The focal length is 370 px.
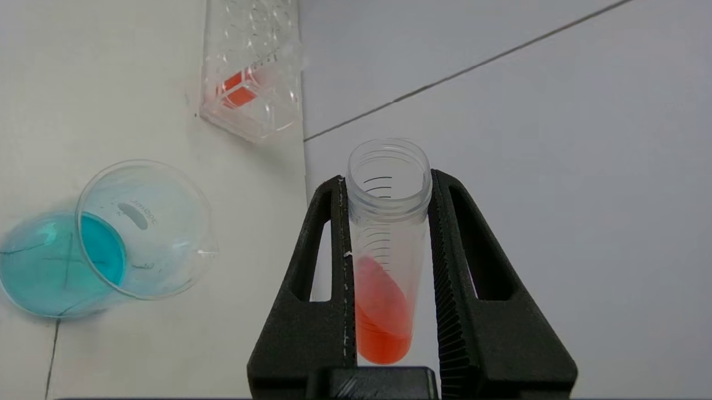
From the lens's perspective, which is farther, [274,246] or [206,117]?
[274,246]

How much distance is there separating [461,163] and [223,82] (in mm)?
268

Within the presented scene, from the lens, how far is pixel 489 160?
39.6cm

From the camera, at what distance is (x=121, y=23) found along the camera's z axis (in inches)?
13.29

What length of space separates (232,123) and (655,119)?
0.405 meters

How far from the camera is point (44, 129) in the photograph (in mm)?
262

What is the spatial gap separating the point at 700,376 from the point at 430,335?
0.211 m

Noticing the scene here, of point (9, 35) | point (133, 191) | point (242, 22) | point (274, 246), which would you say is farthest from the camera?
point (242, 22)

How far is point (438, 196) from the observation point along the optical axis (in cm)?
11.4

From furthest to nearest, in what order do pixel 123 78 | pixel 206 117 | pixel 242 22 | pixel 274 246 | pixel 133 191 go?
1. pixel 242 22
2. pixel 274 246
3. pixel 206 117
4. pixel 123 78
5. pixel 133 191

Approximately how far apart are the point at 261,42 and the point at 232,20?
0.044 metres

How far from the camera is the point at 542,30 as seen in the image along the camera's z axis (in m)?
0.395

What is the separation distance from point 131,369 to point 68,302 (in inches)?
2.70

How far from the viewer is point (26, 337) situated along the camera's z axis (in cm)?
22.3

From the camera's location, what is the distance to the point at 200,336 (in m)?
0.321

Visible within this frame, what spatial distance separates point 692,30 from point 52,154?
1.715ft

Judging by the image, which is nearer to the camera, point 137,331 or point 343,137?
point 137,331

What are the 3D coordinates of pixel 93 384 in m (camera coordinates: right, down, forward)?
(-0.175, 0.123, 0.245)

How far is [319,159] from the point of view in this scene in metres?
0.526

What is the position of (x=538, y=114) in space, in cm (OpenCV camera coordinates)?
(18.7, -8.8, 37.9)

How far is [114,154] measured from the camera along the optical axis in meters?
0.300

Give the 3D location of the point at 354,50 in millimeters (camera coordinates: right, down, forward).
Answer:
(-2, -216, 537)

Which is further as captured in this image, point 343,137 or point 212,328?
point 343,137
